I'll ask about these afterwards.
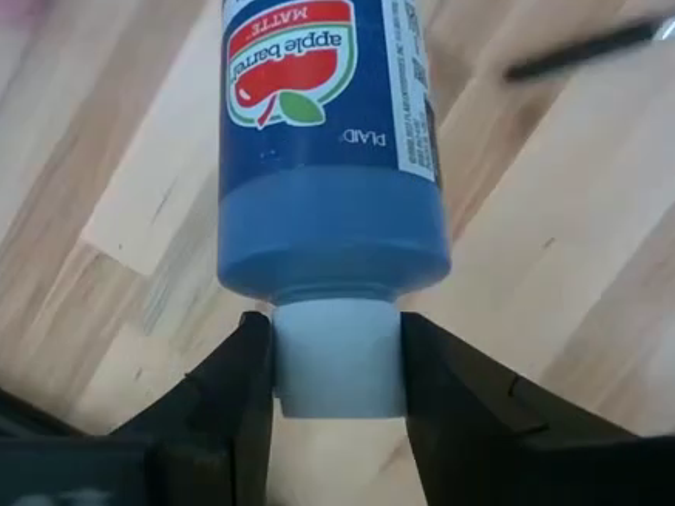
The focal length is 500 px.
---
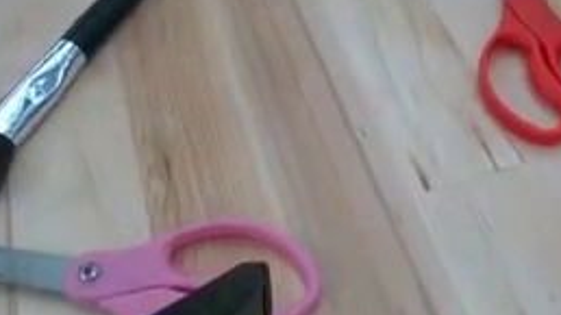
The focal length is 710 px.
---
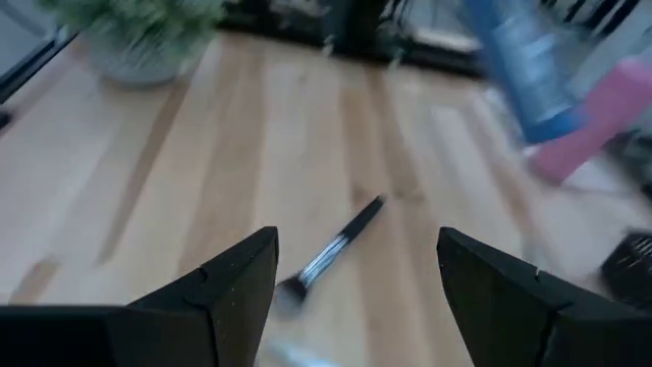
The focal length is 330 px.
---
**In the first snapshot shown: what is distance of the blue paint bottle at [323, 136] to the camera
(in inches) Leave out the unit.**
3.4

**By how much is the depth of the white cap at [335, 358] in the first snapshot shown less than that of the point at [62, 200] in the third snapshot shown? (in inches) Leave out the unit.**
6.2

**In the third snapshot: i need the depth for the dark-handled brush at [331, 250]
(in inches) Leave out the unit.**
10.3

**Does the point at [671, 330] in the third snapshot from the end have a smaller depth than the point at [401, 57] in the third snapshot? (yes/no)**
yes

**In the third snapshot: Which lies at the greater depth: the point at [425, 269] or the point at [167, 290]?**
point at [425, 269]

